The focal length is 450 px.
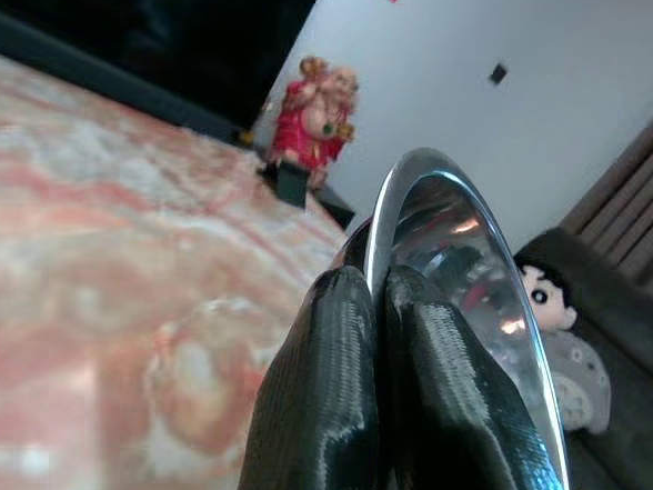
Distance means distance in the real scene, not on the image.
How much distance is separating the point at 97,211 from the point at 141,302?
12.5 centimetres

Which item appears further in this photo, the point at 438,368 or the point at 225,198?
the point at 225,198

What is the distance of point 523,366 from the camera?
8.27 inches

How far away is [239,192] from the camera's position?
66.1cm

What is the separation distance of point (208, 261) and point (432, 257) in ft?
0.989

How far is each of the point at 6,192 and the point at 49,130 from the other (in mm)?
163

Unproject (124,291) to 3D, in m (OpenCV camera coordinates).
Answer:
(-0.153, 0.035, 0.346)

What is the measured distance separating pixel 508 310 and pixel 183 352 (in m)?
0.223

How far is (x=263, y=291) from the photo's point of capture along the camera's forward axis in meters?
0.456

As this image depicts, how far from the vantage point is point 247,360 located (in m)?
0.352

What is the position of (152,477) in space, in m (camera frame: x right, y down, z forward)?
(-0.091, 0.121, 0.235)

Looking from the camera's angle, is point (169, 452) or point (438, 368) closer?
point (438, 368)

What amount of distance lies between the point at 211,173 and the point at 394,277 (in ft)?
2.018

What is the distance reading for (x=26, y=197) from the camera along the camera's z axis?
37.9cm

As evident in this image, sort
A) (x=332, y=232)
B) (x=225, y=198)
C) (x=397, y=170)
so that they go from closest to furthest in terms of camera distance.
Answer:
(x=397, y=170) < (x=225, y=198) < (x=332, y=232)

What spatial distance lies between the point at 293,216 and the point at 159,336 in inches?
15.92

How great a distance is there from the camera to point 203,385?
0.308m

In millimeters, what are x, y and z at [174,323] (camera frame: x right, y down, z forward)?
(-115, 60, 345)

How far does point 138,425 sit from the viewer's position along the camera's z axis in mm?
256

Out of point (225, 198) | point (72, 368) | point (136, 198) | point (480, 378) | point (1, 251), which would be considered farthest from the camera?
point (225, 198)

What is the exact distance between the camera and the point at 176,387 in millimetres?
294

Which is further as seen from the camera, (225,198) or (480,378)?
(225,198)

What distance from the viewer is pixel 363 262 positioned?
95mm
